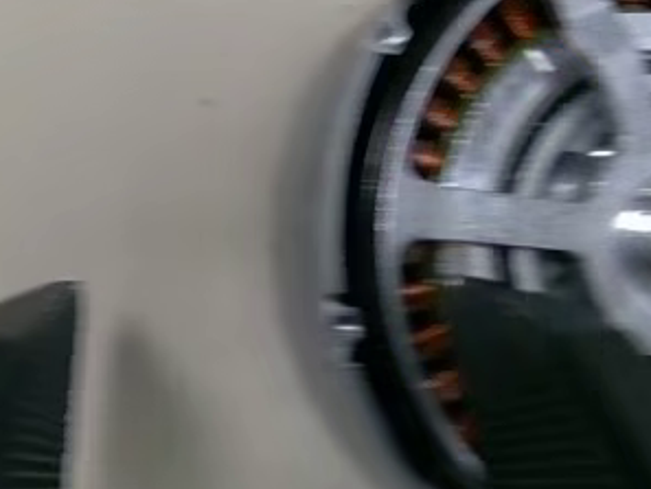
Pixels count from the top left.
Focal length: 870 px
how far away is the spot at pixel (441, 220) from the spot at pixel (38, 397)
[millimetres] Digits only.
61
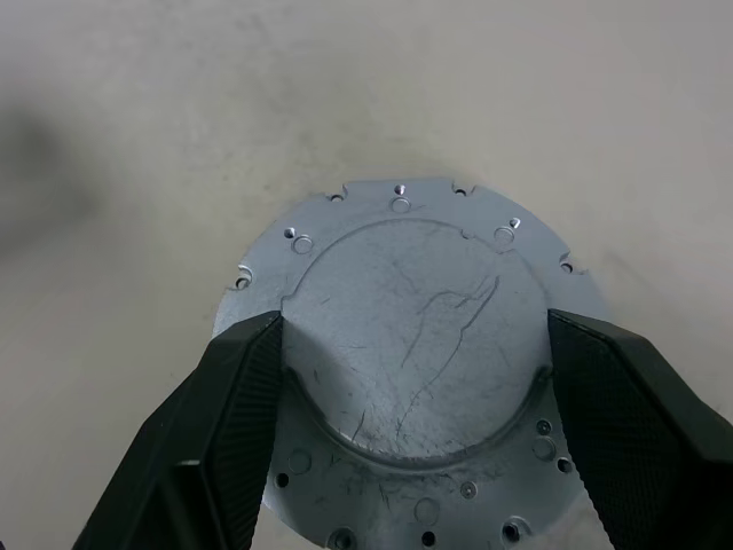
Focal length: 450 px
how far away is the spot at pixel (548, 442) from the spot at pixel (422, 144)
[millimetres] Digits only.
120
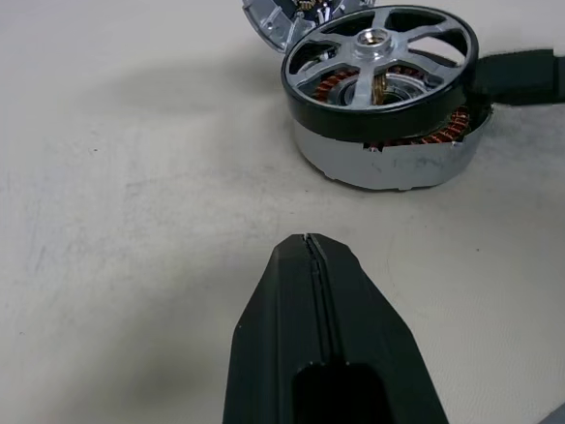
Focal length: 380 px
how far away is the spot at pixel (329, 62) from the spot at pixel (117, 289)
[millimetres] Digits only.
139
